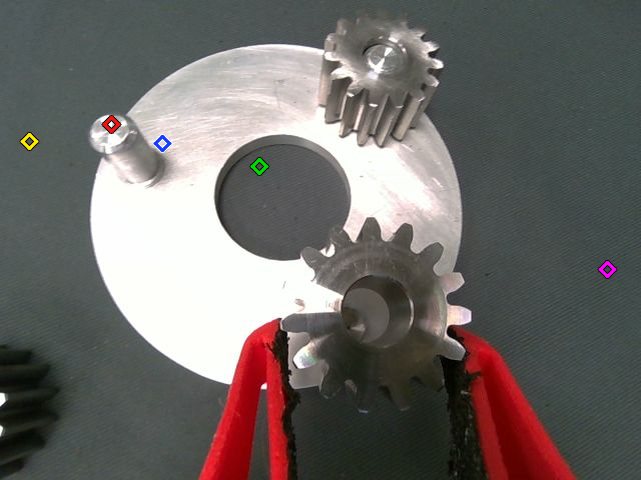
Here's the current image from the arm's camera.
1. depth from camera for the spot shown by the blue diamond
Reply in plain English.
It's 14.4 cm away.
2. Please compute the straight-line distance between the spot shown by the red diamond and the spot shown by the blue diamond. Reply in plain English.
Around 2.7 cm.
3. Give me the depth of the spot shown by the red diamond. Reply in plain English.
It's roughly 11.8 cm from the lens.
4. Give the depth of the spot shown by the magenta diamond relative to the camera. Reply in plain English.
Approximately 15.5 cm.
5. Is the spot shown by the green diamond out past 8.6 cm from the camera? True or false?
true
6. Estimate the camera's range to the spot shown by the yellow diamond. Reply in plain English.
About 14.8 cm from the camera.
